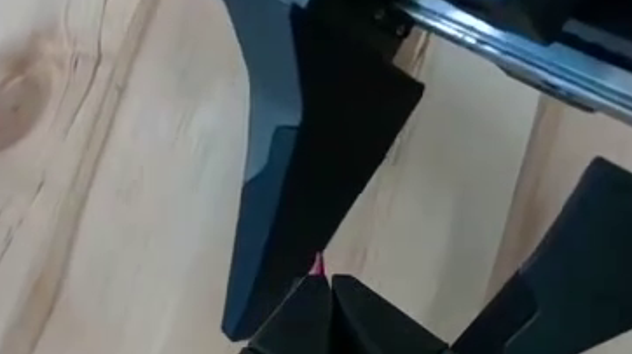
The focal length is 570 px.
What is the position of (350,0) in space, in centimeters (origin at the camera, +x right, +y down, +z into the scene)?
(0.7, -3.5, 11.5)

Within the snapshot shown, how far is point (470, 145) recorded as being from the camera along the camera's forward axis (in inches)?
7.31

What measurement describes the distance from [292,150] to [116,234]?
2.79 inches

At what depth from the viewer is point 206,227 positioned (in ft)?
0.552

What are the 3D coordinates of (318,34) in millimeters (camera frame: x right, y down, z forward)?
(0, -28, 114)

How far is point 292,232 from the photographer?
135mm

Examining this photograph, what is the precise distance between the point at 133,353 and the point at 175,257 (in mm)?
30

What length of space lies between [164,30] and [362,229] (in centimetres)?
8.7

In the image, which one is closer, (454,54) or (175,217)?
(175,217)

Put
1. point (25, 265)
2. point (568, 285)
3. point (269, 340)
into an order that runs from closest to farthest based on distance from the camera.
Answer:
1. point (269, 340)
2. point (568, 285)
3. point (25, 265)

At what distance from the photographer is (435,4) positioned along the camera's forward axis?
0.114m

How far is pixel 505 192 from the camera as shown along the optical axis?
185 millimetres

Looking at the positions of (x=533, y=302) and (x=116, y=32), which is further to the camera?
(x=116, y=32)

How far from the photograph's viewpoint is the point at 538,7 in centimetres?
8.4

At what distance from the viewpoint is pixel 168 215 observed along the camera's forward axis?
167mm

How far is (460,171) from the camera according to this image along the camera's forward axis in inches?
7.23

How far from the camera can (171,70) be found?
0.575ft

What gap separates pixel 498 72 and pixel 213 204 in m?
0.103

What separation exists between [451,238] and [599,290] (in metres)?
0.068

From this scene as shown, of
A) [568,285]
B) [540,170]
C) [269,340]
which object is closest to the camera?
[269,340]

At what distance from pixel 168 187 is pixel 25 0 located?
7.3cm

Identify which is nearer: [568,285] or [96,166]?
[568,285]

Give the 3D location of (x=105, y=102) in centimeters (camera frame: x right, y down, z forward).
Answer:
(-6.4, -2.3, 17.0)
